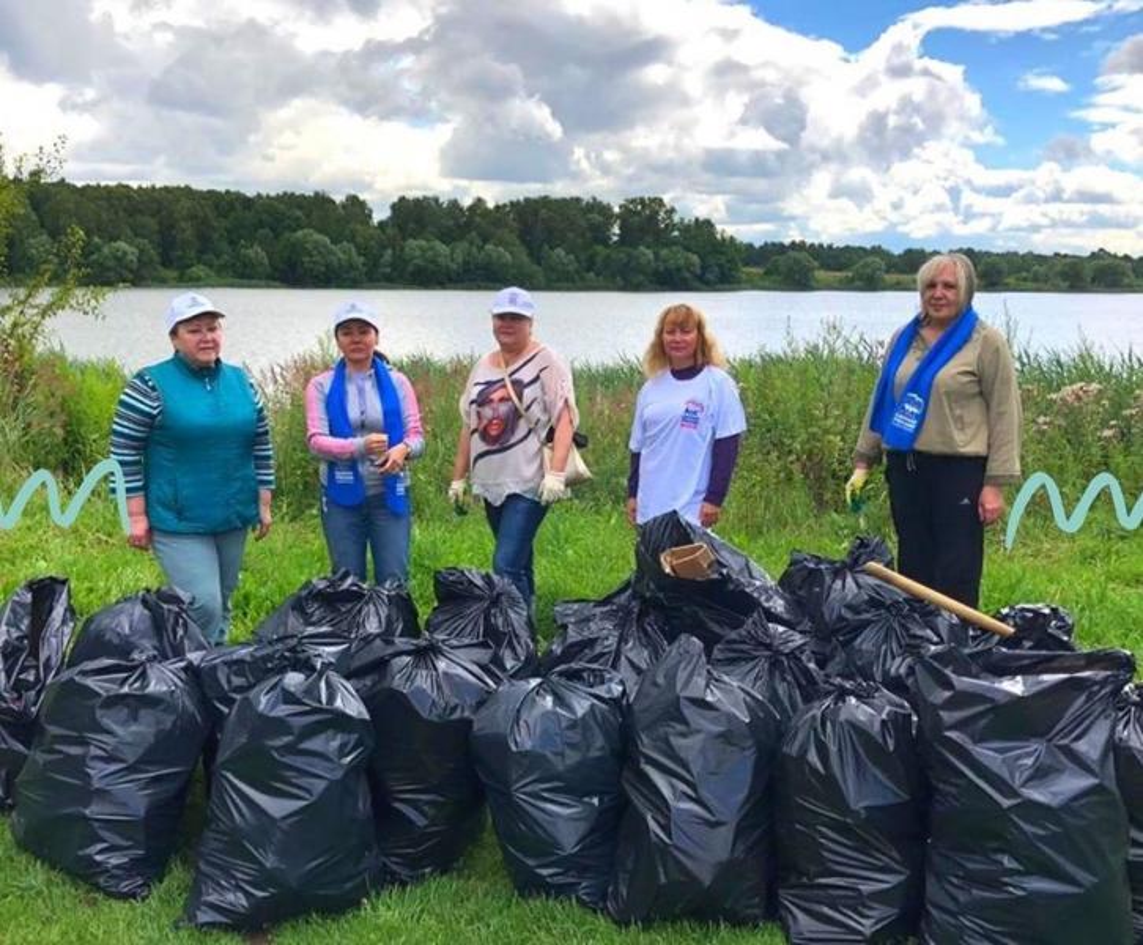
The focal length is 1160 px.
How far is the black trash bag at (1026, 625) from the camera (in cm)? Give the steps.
Endpoints: (970, 635), (1074, 638)
Actual span ≈ 31.4 cm
Span in pixels = √((1074 - 970)² + (638 - 635)²) = 104 px
Depth = focal length × actual span / span in pixels = 1160 × 31.4 / 104 = 350.2 cm
